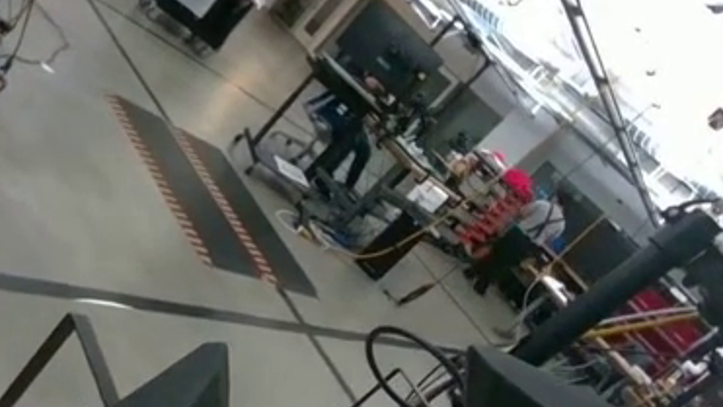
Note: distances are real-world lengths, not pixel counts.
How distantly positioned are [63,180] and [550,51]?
399.8 cm

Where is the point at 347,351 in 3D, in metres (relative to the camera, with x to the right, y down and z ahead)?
(-0.079, 0.800, 3.369)

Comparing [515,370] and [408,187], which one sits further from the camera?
[408,187]

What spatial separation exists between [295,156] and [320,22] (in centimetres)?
153.2

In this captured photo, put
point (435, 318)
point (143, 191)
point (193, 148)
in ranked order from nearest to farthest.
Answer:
point (143, 191), point (193, 148), point (435, 318)

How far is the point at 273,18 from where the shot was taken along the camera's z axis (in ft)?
19.669

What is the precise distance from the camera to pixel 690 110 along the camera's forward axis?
185.79 inches

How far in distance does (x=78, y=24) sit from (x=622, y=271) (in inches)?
165.64

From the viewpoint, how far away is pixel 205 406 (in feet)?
0.261

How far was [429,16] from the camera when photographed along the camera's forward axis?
218.53 inches

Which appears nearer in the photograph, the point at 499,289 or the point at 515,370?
the point at 515,370

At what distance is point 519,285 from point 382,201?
1334 mm

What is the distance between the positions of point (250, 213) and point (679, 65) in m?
3.169

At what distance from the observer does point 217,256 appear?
10.084 feet

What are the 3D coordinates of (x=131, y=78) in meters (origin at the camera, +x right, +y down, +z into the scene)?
(-1.539, -0.833, 4.153)

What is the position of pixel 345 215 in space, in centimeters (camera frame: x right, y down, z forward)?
(-12.9, 9.2, 474.9)

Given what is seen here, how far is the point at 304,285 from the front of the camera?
363.6 cm

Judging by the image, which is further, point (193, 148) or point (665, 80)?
point (665, 80)

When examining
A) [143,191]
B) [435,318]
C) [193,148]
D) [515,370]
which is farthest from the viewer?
[435,318]

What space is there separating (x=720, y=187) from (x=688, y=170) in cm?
23.2

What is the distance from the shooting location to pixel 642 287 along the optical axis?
0.946 metres

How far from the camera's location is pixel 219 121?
4883mm

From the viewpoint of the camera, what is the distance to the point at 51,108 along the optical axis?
294.2cm
